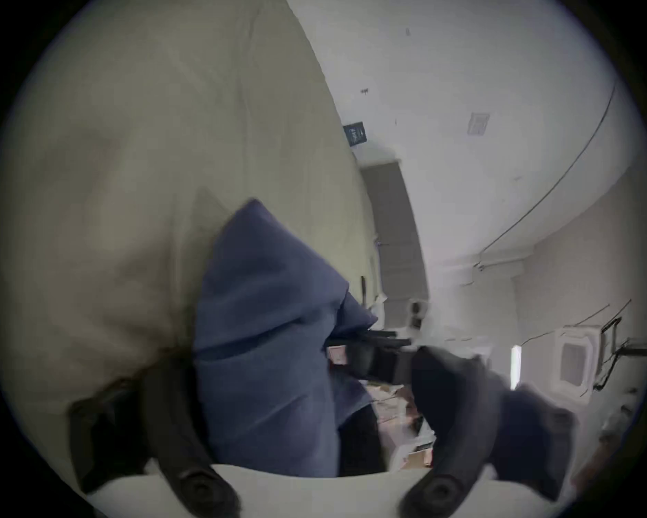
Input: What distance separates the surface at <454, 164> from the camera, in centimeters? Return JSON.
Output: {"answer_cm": 128.4}
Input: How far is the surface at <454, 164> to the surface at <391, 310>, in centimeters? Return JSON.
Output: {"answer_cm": 135.0}
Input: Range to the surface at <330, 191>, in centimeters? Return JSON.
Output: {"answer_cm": 36.4}
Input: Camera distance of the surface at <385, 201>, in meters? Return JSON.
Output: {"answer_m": 1.178}
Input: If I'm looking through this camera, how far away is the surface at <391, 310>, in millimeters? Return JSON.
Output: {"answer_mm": 983}
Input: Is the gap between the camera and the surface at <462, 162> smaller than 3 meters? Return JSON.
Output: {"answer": true}
